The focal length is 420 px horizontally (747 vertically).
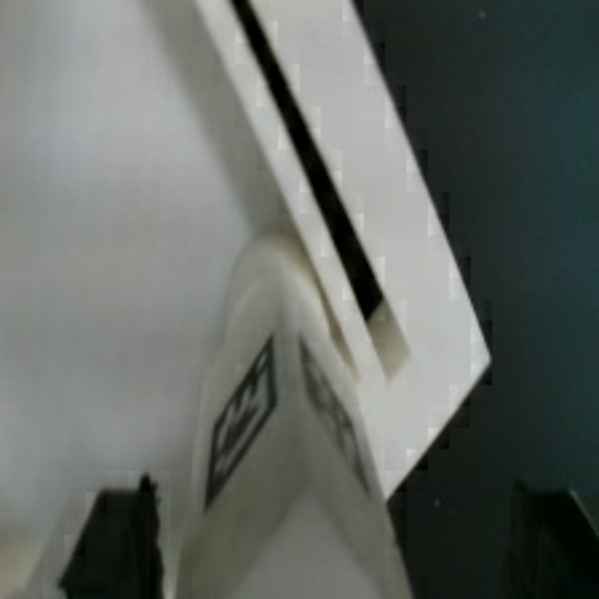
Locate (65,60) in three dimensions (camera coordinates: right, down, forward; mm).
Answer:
(-74, -41, 131)

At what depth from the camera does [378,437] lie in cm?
13.9

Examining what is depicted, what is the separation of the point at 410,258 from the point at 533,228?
66 mm

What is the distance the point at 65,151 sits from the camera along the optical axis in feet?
0.447

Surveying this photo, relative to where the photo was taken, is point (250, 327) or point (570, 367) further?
point (570, 367)

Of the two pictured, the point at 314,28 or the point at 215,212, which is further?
the point at 215,212

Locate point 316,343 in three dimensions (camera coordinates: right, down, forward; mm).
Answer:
(3, 7, 106)

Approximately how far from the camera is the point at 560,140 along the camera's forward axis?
0.518 feet

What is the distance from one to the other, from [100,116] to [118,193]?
1.5 centimetres

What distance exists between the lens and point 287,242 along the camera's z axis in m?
0.139

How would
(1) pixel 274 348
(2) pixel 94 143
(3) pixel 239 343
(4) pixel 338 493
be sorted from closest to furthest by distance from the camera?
(4) pixel 338 493 → (1) pixel 274 348 → (3) pixel 239 343 → (2) pixel 94 143

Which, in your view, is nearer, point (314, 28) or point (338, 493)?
point (338, 493)

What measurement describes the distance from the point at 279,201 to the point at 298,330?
5.7cm

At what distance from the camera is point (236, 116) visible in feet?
0.463

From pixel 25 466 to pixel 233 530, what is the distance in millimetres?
122

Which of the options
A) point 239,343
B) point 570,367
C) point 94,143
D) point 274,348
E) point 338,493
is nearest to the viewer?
point 338,493

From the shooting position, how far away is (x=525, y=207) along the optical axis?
0.161 metres

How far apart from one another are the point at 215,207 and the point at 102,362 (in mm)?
51

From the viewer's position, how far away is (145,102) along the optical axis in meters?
0.137

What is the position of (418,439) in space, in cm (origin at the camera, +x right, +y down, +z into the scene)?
(3.8, 2.7, 14.1)

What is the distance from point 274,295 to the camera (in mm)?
111

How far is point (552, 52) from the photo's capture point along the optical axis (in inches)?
5.97

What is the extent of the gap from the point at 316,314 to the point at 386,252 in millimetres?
24
